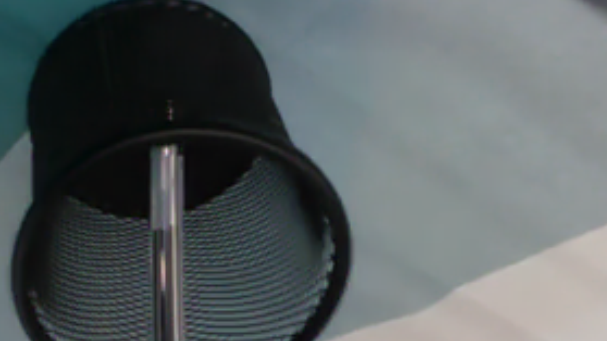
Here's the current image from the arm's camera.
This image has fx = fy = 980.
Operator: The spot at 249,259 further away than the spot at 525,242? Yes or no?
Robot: No.
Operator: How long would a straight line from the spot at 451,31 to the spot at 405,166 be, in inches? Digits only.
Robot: 2.1
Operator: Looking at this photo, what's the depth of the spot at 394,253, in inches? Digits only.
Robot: 15.4
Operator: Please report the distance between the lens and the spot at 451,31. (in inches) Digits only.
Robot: 13.6
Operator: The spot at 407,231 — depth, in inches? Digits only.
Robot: 15.2
